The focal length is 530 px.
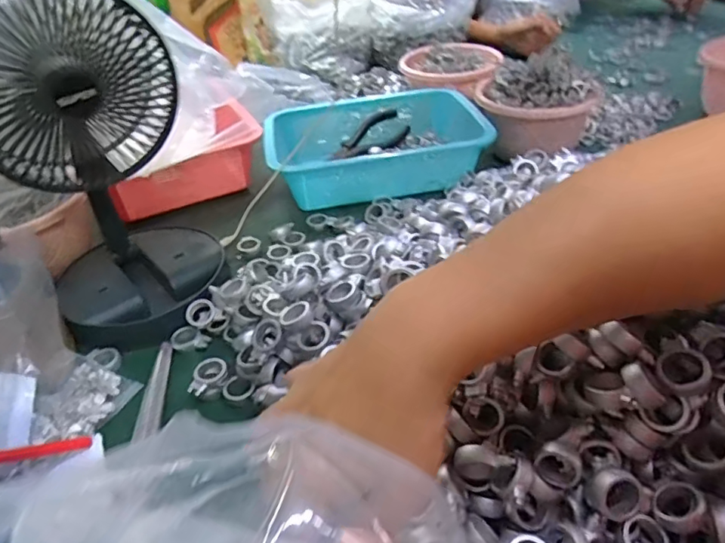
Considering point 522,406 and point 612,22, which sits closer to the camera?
point 522,406

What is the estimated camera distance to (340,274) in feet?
1.395

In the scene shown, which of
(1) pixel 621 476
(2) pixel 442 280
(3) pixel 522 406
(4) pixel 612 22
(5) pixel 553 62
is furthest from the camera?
(4) pixel 612 22

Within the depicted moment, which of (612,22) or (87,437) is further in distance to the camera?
(612,22)

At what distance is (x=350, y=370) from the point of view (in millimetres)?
234

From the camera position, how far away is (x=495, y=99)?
2.117ft

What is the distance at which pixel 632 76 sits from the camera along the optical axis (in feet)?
2.670

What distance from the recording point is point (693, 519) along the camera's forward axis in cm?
27.5

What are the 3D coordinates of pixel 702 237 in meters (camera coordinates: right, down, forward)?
(0.135, -0.013, 0.211)

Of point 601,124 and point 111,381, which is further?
point 601,124

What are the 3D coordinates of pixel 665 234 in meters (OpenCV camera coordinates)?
(0.121, -0.015, 0.212)

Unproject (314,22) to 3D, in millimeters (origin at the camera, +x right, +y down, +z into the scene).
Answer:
(-90, -470, 1000)

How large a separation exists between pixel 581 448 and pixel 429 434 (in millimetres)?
128

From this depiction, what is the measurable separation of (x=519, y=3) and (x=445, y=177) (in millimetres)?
618

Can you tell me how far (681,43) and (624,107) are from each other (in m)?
0.279

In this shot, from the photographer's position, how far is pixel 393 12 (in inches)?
39.20

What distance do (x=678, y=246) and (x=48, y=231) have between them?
1.740ft

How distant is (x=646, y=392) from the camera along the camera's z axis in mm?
283

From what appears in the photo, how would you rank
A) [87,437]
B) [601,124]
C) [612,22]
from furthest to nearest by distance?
[612,22] > [601,124] > [87,437]

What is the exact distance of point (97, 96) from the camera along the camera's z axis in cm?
41.9

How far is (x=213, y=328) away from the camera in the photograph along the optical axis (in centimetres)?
47.7

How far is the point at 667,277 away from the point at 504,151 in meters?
0.488

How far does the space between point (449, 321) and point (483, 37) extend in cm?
93.2
